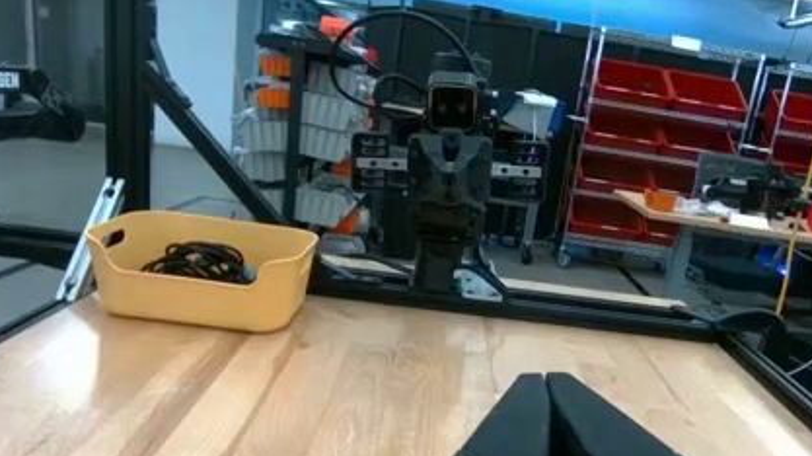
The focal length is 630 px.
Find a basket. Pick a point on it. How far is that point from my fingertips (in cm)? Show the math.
Where the fingertips would meet: at (541, 397), depth ≈ 10.9 cm
Basket: at (141, 295), depth ≈ 57.8 cm
Ahead = object depth − fingertip depth = 57.8 − 10.9 = 46.9 cm
Right of the fingertips ≈ -32.2 cm
Down from the fingertips ≈ -1.4 cm
Distance = √(ahead² + right² + down²) = √(46.9² + (-32.2)² + (-1.4)²) = 56.9 cm
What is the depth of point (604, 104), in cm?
402.4
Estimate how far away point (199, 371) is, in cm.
50.9
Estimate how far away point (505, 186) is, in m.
0.597
